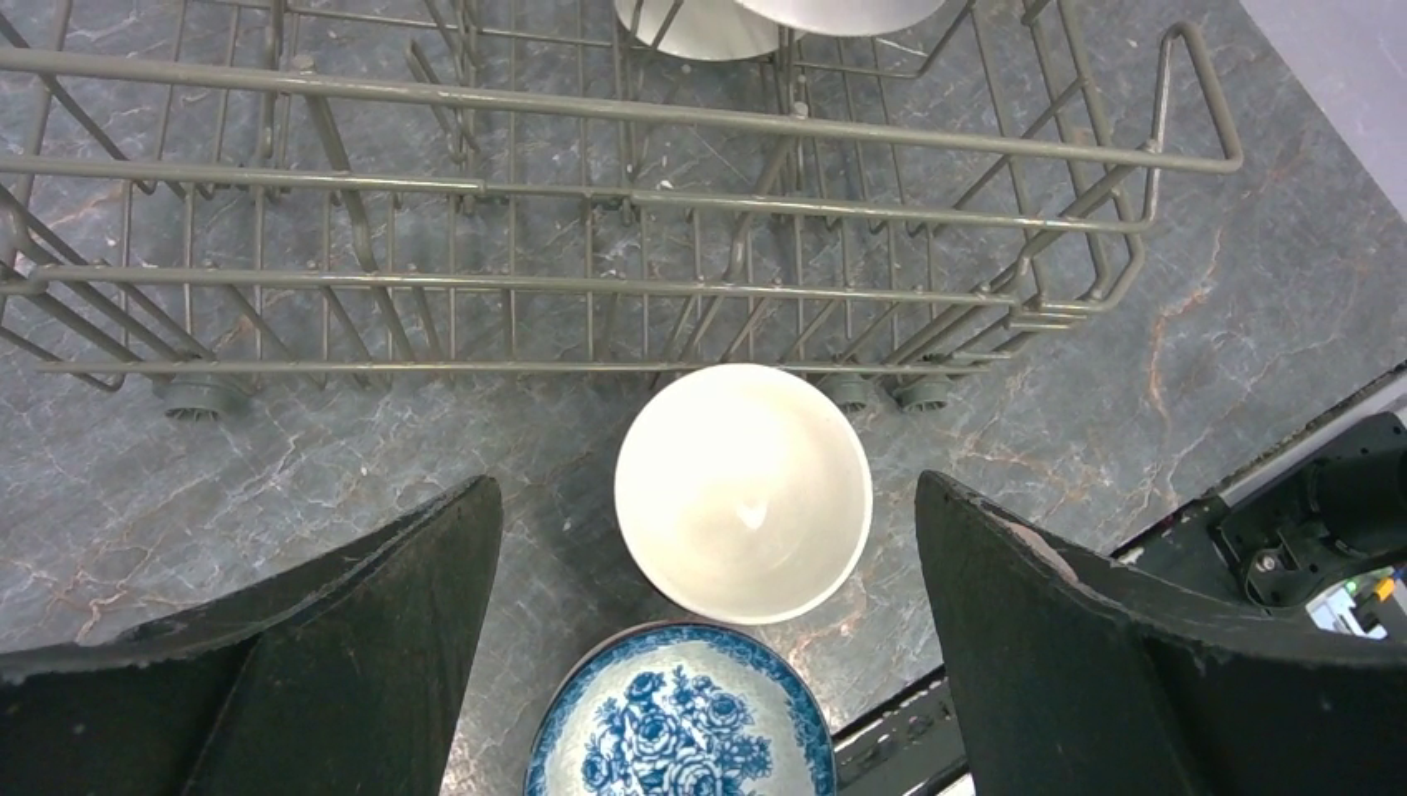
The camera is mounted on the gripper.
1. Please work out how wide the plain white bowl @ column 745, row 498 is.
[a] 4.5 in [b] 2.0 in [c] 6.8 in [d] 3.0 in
[a] 4.5 in
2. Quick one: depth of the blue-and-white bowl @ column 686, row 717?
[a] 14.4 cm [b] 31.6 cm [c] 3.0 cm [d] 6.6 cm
[b] 31.6 cm
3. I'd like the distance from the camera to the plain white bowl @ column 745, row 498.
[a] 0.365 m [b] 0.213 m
[a] 0.365 m
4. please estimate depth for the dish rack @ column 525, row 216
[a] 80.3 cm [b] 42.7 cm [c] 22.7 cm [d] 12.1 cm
[b] 42.7 cm
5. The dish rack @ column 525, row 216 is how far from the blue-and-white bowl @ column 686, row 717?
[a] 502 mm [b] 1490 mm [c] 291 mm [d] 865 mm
[c] 291 mm
